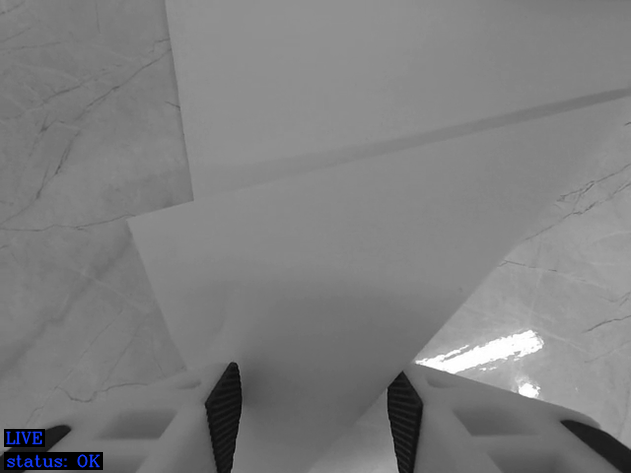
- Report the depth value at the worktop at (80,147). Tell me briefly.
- It's about 10.7 centimetres away.
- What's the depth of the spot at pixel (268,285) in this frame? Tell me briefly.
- 10.1 centimetres.
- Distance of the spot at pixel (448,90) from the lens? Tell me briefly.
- Estimated at 11.0 centimetres.
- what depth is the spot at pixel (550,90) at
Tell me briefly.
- The depth is 11.1 centimetres.
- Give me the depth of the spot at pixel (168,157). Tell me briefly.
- 10.8 centimetres, roughly.
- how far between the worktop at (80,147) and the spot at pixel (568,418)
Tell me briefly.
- Roughly 12.8 centimetres.
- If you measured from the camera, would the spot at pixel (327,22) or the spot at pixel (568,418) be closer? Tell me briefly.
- I'd say the spot at pixel (568,418).
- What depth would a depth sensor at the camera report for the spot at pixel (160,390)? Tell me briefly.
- Maybe 7.5 centimetres.
